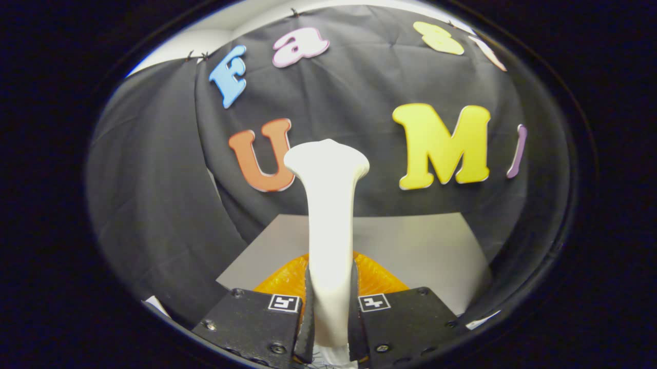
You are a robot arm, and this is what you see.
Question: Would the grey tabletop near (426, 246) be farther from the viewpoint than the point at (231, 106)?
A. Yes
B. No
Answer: B

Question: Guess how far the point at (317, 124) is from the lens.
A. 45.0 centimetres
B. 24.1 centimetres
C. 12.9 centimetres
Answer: A

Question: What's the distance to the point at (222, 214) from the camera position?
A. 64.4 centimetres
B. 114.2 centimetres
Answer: A

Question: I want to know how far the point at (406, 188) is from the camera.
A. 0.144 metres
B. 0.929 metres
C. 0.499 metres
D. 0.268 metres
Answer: C

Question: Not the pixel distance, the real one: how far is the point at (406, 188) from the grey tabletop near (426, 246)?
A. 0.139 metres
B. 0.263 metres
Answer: B

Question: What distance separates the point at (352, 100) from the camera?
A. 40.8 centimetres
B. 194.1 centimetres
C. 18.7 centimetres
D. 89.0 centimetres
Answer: A

